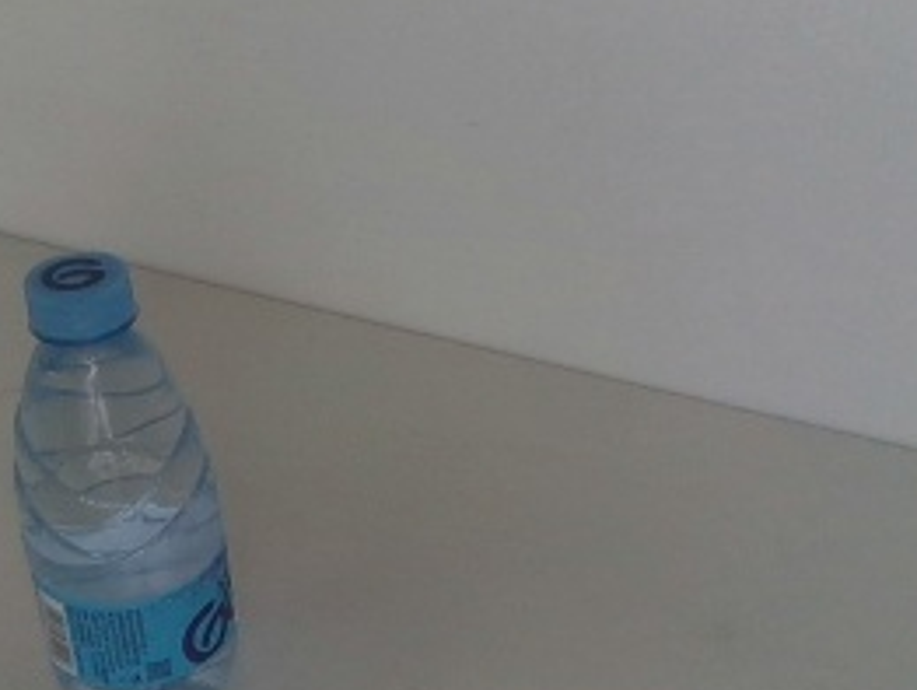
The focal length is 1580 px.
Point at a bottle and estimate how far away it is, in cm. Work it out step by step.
Pixel: (113, 460)
Endpoints: (20, 505), (210, 473)
Span in pixels = √((210 − 20)² + (505 − 473)²) = 193 px
Physical span ≈ 6.0 cm
Depth = focal length × physical span ÷ span in pixels = 1580 × 6.0 ÷ 193 = 49.1 cm
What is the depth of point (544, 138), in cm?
64.2
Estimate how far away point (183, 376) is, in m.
0.72
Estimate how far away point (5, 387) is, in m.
0.73
